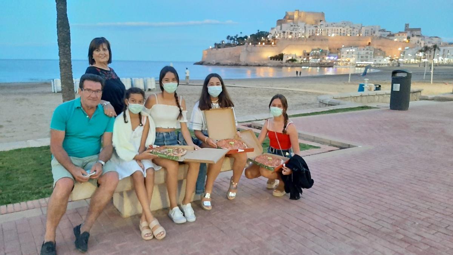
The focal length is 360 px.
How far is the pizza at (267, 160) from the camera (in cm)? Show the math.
Edge pixels: (255, 157), (283, 163)
Physical span ≈ 35.3 cm
Span in the image = √((283 − 255)² + (163 − 157)²) = 29 px
Depth = focal length × physical span ÷ span in the image = 360 × 35.3 ÷ 29 = 438.2 cm
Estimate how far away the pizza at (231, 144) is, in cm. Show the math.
Edge pixels: (216, 143), (245, 143)
Physical span ≈ 35.1 cm
Span in the image = 245 − 216 = 29 px
Depth = focal length × physical span ÷ span in the image = 360 × 35.1 ÷ 29 = 435.7 cm
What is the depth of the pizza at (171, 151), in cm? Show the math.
Edge pixels: (150, 151), (186, 151)
Physical span ≈ 37.4 cm
Span in the image = 186 − 150 = 36 px
Depth = focal length × physical span ÷ span in the image = 360 × 37.4 ÷ 36 = 374.0 cm
